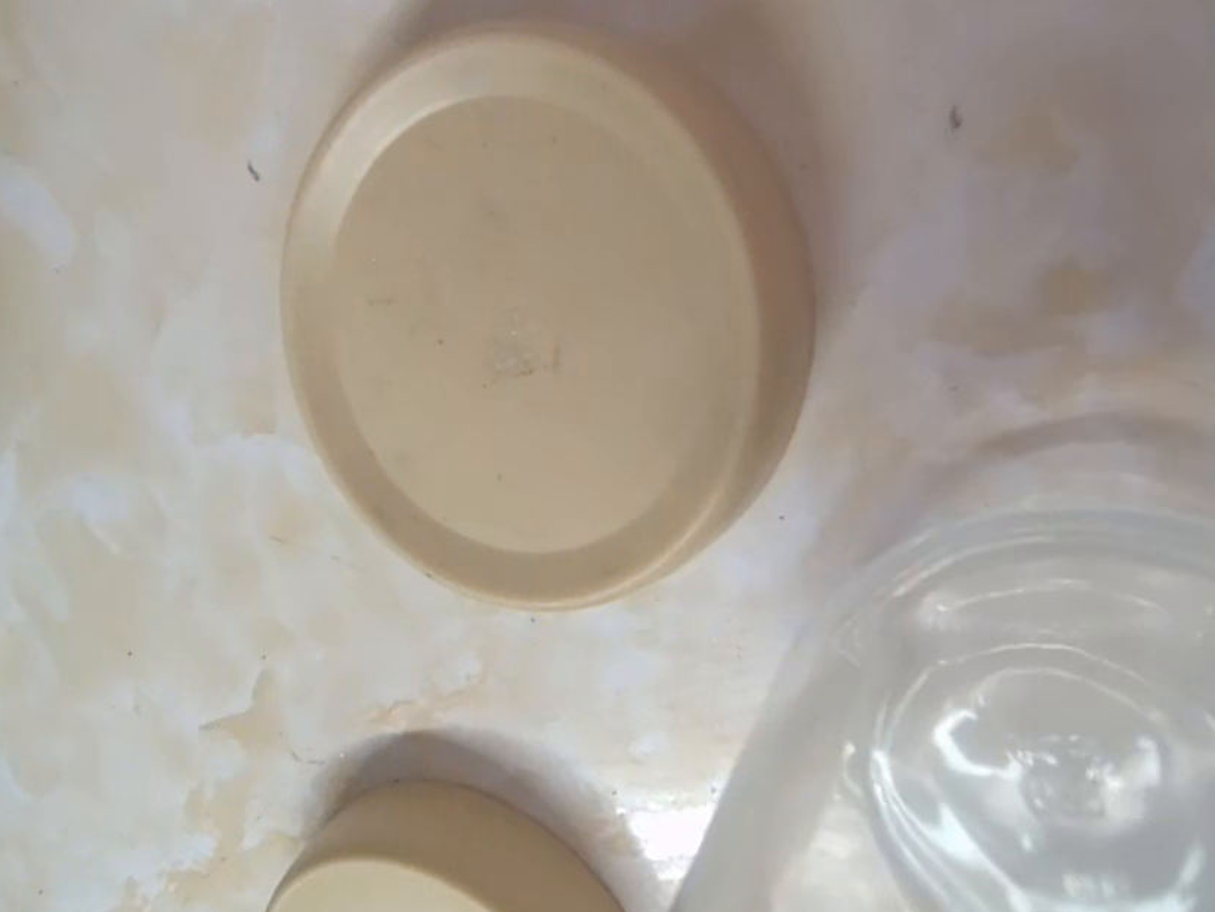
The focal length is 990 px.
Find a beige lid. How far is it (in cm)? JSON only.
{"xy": [541, 262], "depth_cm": 14.6}
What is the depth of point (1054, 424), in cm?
14.2
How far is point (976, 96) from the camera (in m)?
0.135
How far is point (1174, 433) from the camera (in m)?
0.136
